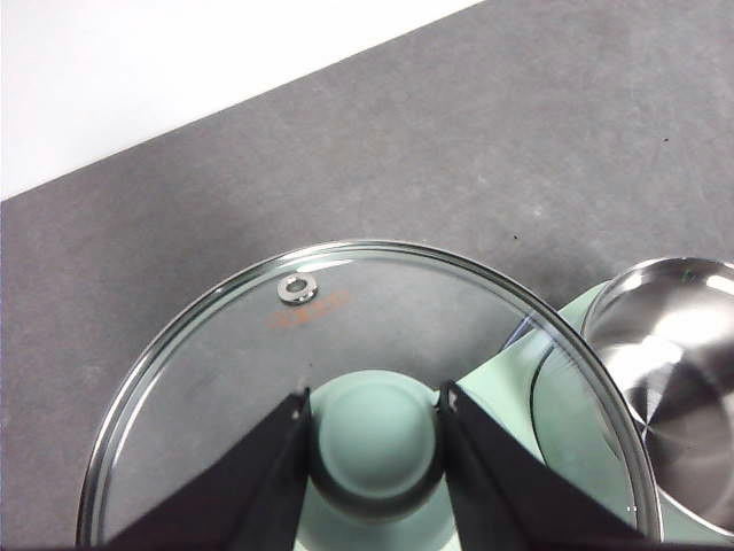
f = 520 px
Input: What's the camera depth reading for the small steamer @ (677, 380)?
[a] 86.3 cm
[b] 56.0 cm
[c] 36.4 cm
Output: [c] 36.4 cm
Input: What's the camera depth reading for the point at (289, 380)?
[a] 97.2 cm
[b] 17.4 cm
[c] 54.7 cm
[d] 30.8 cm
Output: [b] 17.4 cm
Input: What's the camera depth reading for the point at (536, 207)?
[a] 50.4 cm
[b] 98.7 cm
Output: [a] 50.4 cm
